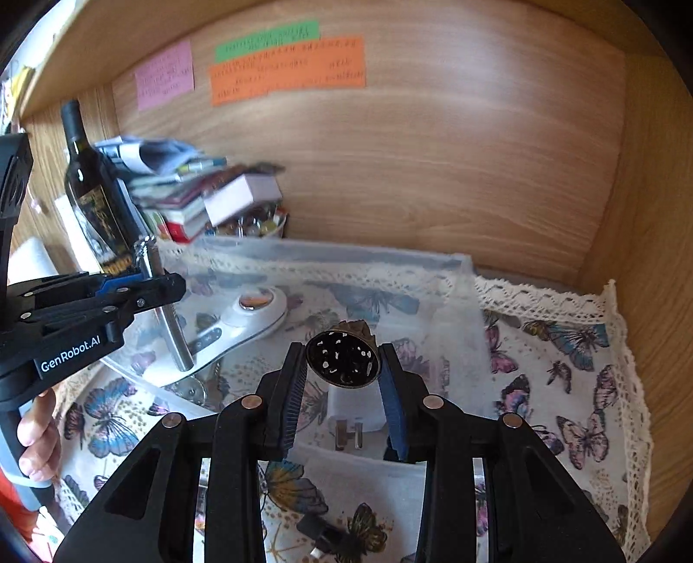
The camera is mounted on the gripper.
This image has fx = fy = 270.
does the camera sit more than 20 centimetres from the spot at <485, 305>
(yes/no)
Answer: Yes
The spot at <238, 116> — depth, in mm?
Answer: I'd say 279 millimetres.
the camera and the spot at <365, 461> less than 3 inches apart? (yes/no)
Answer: No
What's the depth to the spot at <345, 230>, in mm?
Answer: Its depth is about 349 millimetres.
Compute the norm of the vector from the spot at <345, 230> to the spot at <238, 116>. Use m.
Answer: My estimate is 0.215 metres.
